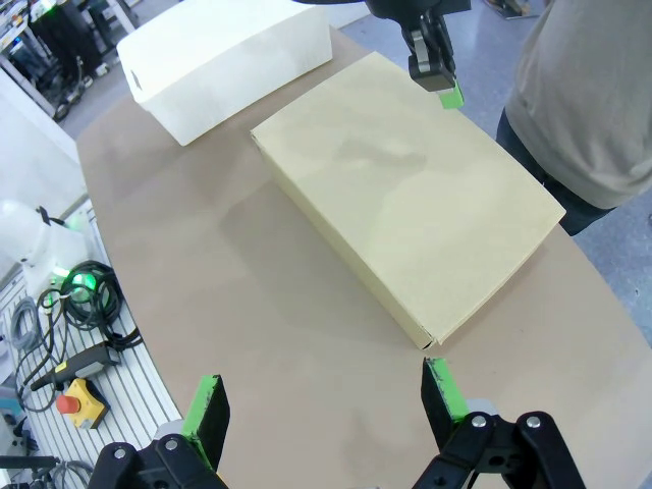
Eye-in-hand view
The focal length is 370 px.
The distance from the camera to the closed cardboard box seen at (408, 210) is 15.1 inches.
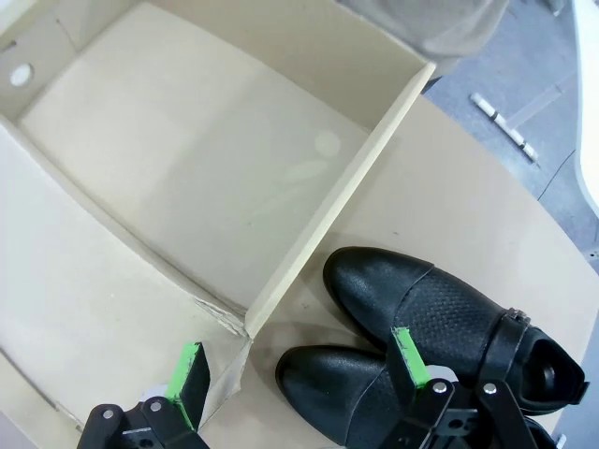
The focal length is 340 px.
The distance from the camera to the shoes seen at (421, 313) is 9.5 inches.
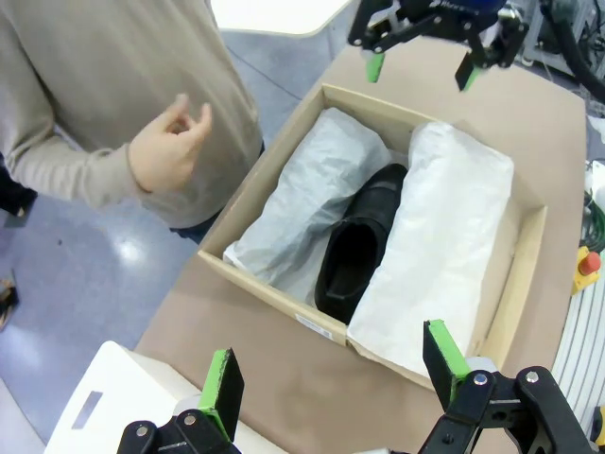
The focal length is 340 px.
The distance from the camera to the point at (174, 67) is 18.8 inches.
